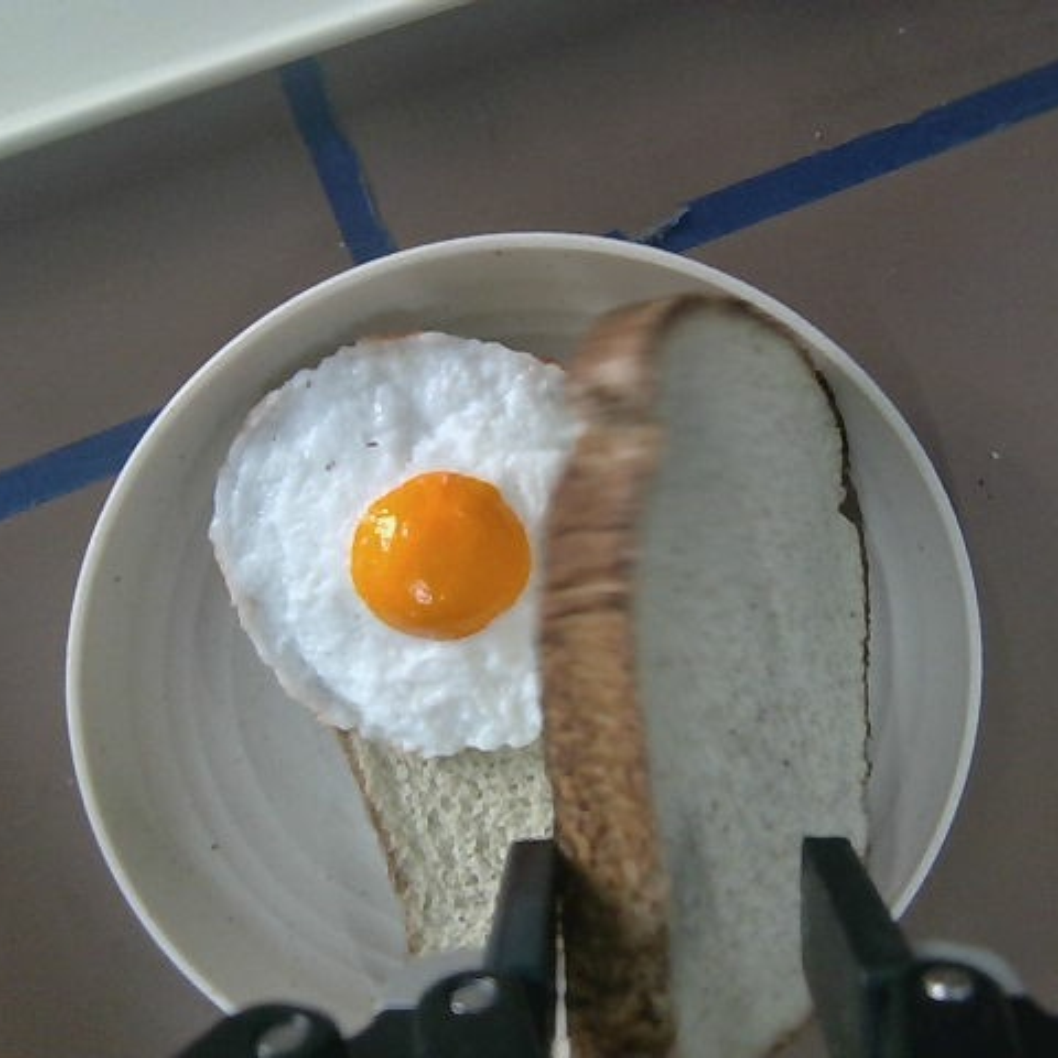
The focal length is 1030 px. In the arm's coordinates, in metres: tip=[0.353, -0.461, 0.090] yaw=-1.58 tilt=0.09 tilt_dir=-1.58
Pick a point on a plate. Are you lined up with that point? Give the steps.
Plate: pixel (225, 810)
Spot straight below the gripper: (679, 898)
Offset right in the image ≈ -0.093 m
Offset up in the image ≈ -0.013 m, ignoring height (the point only appears above the landing spot because of the viewpoint)
Image right, in the arm's axes = (cos(yaw), sin(yaw)) = (cos(-1.58), sin(-1.58)) = (-0.009, -1.000)
Image up, in the arm's axes = (-sin(yaw), cos(yaw)) = (1.000, -0.009)
Move = offset right × image right + offset up × image up = -0.093 × (-0.009, -1.000) + (-0.013) × (1.000, -0.009) = (-0.012, 0.093) m
Target = tip + move = (0.353, -0.461) + (-0.012, 0.093) = (0.341, -0.368) m
Length of the move = √((-0.012)² + 0.093²) = 0.094 m
Lined up (within 0.02 m)? 0.094 ≥ 0.02, so no
